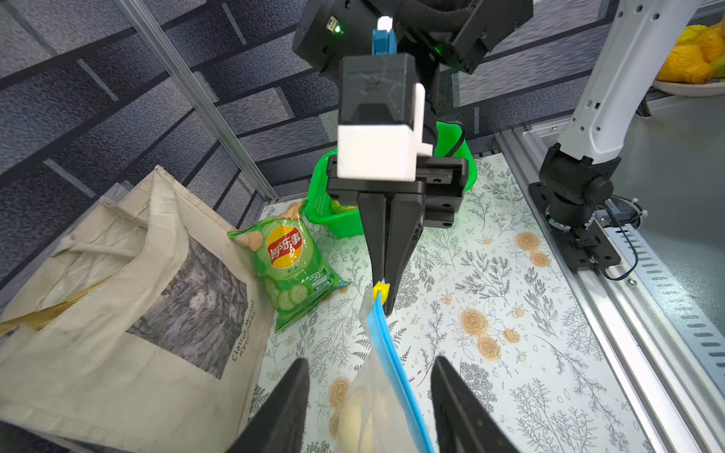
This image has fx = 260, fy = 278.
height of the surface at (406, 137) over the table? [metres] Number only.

0.38

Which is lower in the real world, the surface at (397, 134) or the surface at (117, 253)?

surface at (117, 253)

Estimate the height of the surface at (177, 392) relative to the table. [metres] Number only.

0.14

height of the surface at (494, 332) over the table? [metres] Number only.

0.00

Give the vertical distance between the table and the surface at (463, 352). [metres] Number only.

0.00

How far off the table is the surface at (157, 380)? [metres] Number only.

0.17

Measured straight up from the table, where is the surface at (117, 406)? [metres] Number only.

0.19

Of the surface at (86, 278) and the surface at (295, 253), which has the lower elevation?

surface at (295, 253)

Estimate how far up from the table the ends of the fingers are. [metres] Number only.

0.33

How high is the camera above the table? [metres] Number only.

0.43

